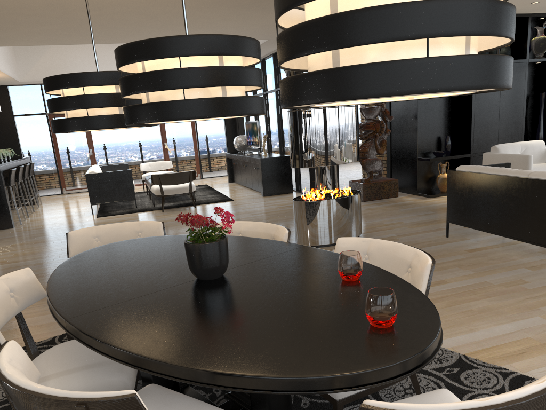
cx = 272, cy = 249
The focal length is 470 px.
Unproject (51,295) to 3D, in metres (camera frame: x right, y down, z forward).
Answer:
(-0.91, 0.19, 1.94)

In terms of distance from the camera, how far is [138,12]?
5.48 meters

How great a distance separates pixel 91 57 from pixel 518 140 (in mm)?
9528

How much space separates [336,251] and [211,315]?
0.96 meters

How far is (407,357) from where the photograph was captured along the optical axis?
4.04 ft

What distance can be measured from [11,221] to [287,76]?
5642 millimetres

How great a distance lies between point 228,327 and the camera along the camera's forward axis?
1498 mm

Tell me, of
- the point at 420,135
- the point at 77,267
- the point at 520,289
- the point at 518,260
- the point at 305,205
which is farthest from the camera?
the point at 420,135

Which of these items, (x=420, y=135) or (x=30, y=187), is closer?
(x=420, y=135)

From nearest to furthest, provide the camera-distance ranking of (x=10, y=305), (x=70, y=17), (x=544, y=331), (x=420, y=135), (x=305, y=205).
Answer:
(x=10, y=305) < (x=544, y=331) < (x=305, y=205) < (x=70, y=17) < (x=420, y=135)

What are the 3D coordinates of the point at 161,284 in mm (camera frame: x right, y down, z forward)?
(-467, 145, 1967)

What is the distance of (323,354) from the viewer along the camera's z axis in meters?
1.28

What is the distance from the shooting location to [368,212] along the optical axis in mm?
6962

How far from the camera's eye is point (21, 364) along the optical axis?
54.5 inches

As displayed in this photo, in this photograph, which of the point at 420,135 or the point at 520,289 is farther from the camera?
the point at 420,135

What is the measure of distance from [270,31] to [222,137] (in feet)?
20.3

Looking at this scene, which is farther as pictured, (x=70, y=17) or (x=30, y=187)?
(x=30, y=187)

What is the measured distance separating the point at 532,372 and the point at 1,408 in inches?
112

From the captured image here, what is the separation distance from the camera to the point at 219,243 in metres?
1.92

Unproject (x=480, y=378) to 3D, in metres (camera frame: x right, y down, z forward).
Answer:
(1.09, 0.67, 2.46)

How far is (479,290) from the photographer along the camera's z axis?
3.68 metres

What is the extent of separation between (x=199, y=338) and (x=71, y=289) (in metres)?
0.85

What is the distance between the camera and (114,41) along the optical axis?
706 cm
